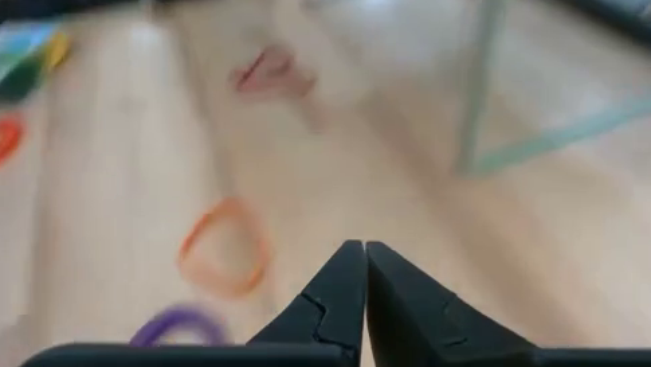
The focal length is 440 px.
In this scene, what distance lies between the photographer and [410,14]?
1.540 feet

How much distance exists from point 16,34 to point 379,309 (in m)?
0.519

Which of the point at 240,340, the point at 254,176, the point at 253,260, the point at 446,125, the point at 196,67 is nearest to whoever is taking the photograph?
the point at 240,340

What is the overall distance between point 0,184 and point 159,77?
0.528ft

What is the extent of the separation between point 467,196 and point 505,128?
8.0 centimetres

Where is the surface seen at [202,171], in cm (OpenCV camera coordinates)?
(-9.2, -0.9, 32.3)

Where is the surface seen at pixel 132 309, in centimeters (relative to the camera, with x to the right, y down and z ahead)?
(-11.1, 7.2, 24.9)

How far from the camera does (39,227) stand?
0.297m

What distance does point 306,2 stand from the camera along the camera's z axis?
1.664 ft

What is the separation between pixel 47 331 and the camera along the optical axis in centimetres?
24.3

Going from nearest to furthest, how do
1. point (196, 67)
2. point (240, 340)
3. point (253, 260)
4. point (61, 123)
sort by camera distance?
point (240, 340) < point (253, 260) < point (61, 123) < point (196, 67)

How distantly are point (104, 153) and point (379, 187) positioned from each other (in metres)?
0.220

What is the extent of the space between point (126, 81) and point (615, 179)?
1.372 ft

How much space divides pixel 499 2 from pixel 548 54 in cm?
21.4

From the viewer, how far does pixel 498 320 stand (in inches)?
9.00

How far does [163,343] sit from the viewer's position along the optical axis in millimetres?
232

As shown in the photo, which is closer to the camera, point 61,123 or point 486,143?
point 486,143

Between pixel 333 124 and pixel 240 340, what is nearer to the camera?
pixel 240 340

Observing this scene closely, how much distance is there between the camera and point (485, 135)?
0.329 meters

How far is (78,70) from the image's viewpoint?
0.438m

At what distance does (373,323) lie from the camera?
0.288 ft

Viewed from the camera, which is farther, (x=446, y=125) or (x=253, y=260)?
(x=446, y=125)

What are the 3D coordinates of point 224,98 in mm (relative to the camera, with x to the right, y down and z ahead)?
(-89, -75, 385)
